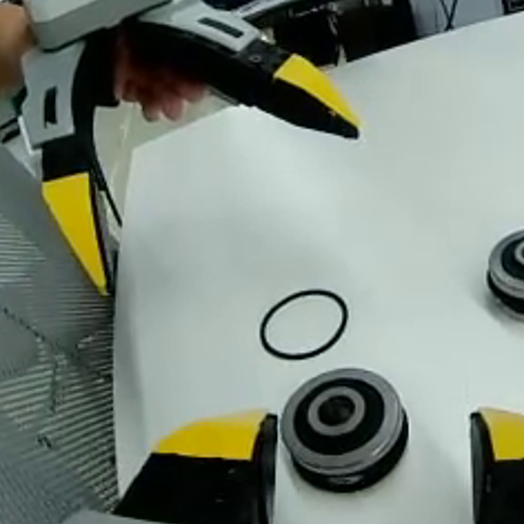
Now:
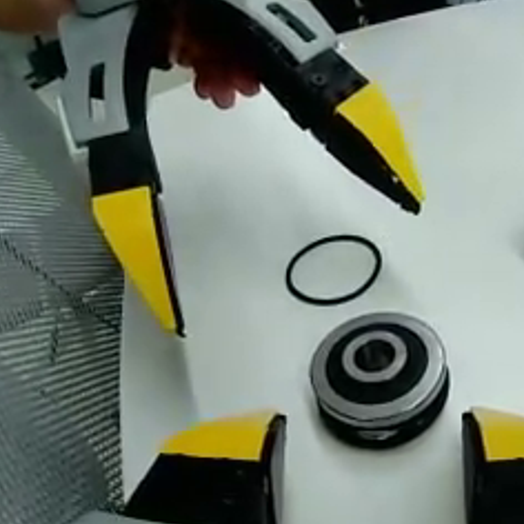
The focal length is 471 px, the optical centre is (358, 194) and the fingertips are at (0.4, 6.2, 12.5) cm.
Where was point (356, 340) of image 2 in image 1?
[320, 397]
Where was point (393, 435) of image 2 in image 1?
[359, 479]
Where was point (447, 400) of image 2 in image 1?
[406, 446]
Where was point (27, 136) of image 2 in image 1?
[10, 200]
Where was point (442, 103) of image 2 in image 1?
[406, 142]
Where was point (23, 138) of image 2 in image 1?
[6, 202]
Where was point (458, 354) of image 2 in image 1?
[419, 400]
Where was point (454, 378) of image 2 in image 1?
[412, 427]
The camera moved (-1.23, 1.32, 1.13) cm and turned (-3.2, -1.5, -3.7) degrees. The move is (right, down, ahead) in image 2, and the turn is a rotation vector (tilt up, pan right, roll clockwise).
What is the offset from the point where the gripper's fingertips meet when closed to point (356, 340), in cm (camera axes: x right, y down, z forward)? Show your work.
In image 1: (320, 397)
Lens distortion: too large to triangulate
Depth: about 14.1 cm
Right of the camera = (x - centre x) * depth / focal length = (356 - 358) * 14.1 / 471 = -0.1 cm
Down from the camera = (y - centre y) * depth / focal length = (340 - 194) * 14.1 / 471 = 4.4 cm
Offset = (right, down, depth) - fingertips = (-0.1, 4.4, 14.1) - (0.4, 6.2, 12.5) = (-0.5, -1.8, 1.6) cm
Would closing now pinch that exact spot? no
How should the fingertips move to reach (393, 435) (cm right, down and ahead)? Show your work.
In image 1: (359, 479)
Lens distortion: too large to triangulate
Depth: about 12.3 cm
Right of the camera: about 1.0 cm
Down from the camera: about 6.9 cm
Offset = (right, down, depth) - fingertips = (1.0, 6.9, 12.3) - (0.4, 6.2, 12.5) = (0.6, 0.7, -0.2) cm
Would closing now pinch that exact spot? yes
